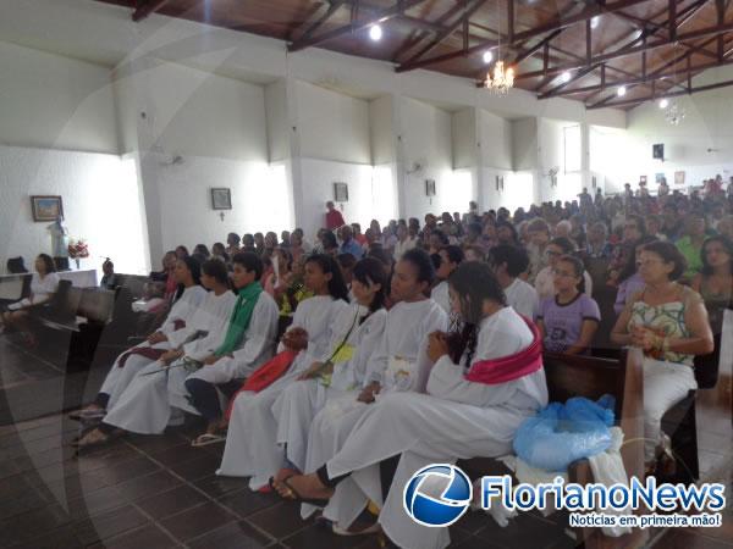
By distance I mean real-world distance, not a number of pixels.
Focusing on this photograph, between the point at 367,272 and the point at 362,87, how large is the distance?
9178 mm

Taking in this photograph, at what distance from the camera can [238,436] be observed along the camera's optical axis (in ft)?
9.07

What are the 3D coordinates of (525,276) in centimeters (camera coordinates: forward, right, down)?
(380, 109, 1)

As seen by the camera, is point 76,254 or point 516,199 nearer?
point 76,254

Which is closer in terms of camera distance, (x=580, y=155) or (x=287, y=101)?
(x=287, y=101)

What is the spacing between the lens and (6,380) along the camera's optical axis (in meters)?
4.73

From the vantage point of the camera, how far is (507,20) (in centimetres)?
1067

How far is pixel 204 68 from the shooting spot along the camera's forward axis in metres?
9.14

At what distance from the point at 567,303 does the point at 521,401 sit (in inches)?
35.4

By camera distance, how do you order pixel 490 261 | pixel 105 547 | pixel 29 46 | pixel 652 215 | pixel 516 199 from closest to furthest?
pixel 105 547 < pixel 490 261 < pixel 652 215 < pixel 29 46 < pixel 516 199

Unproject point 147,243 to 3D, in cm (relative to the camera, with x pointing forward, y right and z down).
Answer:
(851, -336, -48)

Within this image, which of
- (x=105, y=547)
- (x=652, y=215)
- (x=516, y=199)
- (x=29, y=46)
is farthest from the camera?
(x=516, y=199)

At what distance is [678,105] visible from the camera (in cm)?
1812

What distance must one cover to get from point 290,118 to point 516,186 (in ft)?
27.4

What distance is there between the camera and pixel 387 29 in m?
10.1

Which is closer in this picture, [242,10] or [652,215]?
[652,215]

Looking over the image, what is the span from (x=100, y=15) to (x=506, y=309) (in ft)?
25.6

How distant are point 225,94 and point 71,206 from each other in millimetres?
3207

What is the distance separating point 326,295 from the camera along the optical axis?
3031mm

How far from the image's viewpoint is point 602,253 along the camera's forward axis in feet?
17.2

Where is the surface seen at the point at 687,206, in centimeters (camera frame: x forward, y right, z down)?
(745, 431, -91)

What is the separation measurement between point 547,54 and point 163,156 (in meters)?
8.87

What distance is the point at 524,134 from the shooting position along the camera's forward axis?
51.8 ft
